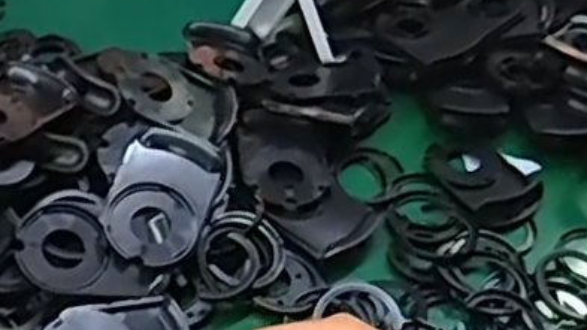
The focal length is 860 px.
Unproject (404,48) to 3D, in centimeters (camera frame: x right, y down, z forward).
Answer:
(8.2, -8.7, 64.2)

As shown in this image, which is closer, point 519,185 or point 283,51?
point 519,185

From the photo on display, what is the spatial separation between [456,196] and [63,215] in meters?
0.255

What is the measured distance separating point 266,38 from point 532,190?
232 mm

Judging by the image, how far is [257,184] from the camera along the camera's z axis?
0.545m

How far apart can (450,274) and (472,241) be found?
30mm

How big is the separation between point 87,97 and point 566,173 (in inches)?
13.25

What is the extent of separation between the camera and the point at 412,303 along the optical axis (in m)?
0.506

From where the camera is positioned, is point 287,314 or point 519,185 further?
point 519,185

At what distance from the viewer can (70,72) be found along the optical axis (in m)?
0.544

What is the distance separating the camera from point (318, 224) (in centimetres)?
53.4

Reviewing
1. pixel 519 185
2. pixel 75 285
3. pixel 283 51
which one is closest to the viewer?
pixel 75 285

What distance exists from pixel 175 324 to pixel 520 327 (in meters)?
0.203

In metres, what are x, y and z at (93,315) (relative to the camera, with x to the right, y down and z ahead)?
(-0.107, 0.081, 0.456)

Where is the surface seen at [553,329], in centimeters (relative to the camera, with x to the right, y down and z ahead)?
(15.8, 10.0, 51.5)

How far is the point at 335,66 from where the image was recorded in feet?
2.126

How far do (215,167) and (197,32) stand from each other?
157 millimetres

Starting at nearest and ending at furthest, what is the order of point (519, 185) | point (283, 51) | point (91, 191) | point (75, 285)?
point (75, 285), point (91, 191), point (519, 185), point (283, 51)

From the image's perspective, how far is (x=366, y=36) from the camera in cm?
67.9

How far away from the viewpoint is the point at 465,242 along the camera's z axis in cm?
53.4

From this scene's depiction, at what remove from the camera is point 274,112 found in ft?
1.902

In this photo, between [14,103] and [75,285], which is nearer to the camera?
[75,285]

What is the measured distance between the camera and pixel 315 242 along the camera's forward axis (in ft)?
1.712
